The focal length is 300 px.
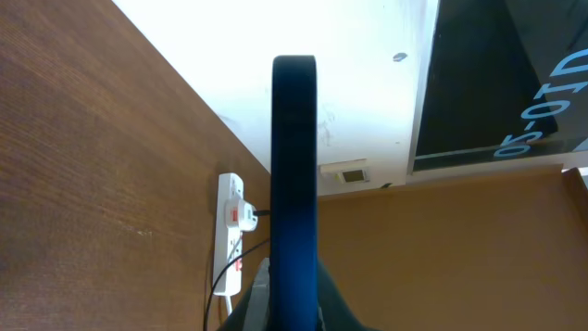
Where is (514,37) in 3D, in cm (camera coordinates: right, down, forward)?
(34.9, -20.3, 47.2)

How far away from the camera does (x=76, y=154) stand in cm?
28.7

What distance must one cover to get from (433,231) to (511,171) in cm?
27.9

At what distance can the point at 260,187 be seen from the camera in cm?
73.8

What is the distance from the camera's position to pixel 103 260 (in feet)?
0.98

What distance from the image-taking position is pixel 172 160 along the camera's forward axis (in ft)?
1.40

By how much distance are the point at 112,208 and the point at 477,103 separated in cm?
67.9

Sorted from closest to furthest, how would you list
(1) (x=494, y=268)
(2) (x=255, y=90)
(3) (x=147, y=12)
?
(3) (x=147, y=12)
(2) (x=255, y=90)
(1) (x=494, y=268)

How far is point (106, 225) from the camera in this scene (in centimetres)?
30.7

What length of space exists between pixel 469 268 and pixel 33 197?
0.88 metres

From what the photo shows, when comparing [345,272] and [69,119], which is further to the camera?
[345,272]

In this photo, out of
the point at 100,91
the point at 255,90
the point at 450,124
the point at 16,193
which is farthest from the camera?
the point at 450,124

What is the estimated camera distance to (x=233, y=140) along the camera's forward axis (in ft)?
2.06

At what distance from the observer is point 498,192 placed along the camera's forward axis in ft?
2.69

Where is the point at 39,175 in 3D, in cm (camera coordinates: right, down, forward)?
(-21.5, 0.9, 25.2)

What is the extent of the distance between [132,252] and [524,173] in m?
0.96

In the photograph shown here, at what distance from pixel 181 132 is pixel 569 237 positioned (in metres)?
0.92

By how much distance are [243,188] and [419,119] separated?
0.40 meters

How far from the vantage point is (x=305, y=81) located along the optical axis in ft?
0.23

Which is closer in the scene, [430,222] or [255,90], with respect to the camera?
[255,90]

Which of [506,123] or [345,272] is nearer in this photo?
[506,123]

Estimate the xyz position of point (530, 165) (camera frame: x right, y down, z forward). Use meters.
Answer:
(0.676, 0.000, 0.851)

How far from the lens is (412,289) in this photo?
0.79 metres
